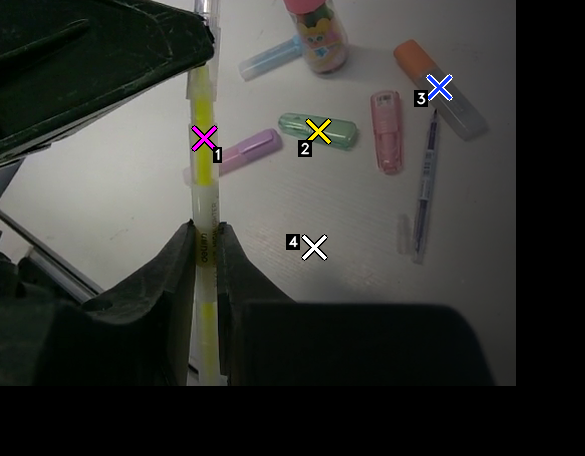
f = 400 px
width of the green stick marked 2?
About 2.7 cm.
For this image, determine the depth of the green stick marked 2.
About 40.2 cm.
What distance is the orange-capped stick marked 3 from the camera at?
About 36.0 cm.
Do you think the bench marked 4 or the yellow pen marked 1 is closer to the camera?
The yellow pen.
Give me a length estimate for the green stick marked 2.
About 8.7 cm.
